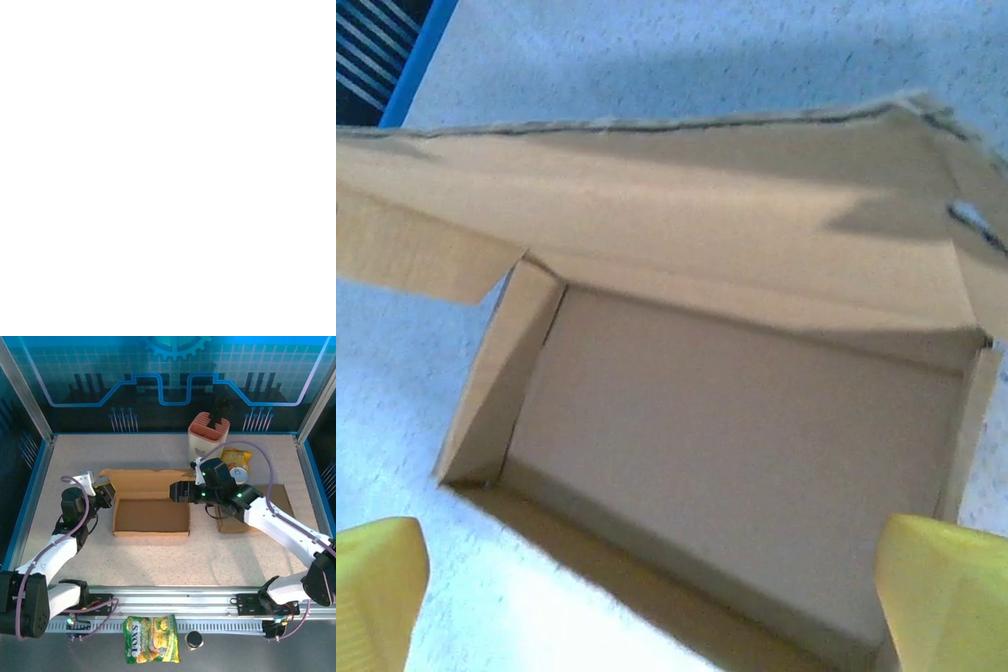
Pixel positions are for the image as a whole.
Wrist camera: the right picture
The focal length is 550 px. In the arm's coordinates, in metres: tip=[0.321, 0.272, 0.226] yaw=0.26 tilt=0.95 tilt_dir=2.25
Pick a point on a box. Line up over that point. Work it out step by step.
Box: pixel (738, 449)
Going straight down, the gripper lands at: (864, 551)
Error right in the picture ≈ -0.060 m
Error up in the picture ≈ 0.055 m
Picture right, in the arm's axes = (cos(yaw), sin(yaw)) = (cos(0.26), sin(0.26)) = (0.966, 0.257)
Picture up, in the arm's axes = (-sin(yaw), cos(yaw)) = (-0.257, 0.966)
Move = error right × picture right + error up × picture up = -0.060 × (0.966, 0.257) + 0.055 × (-0.257, 0.966) = (-0.072, 0.038) m
New position = tip + move = (0.321, 0.272) + (-0.072, 0.038) = (0.249, 0.310) m
Length of the move = √((-0.072)² + 0.038²) = 0.081 m
Lined up to begin with (within 0.02 m)? 0.081 ≥ 0.02, so no
